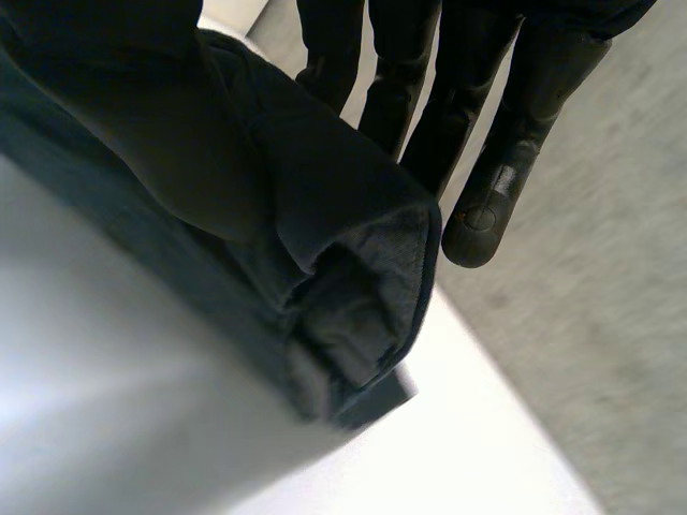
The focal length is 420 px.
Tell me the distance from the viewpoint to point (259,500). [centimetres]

About 27.6cm.

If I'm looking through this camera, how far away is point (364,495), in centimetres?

About 33.4cm.

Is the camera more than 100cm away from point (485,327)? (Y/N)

N.

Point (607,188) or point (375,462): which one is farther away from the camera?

Point (607,188).

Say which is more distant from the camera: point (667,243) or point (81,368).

Point (667,243).

